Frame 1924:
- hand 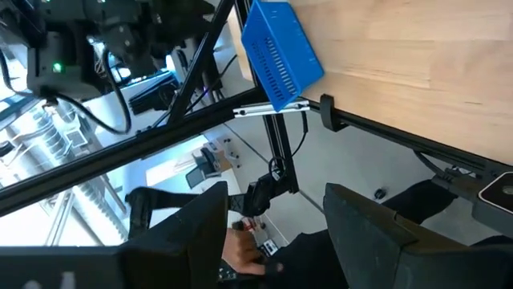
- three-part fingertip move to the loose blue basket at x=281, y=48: 2.8 cm right, 5.8 cm up and 31.0 cm forward
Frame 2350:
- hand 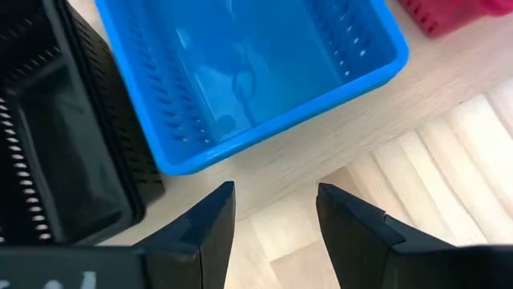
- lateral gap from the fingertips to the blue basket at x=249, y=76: 1.4 cm left
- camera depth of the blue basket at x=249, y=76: 18.6 cm
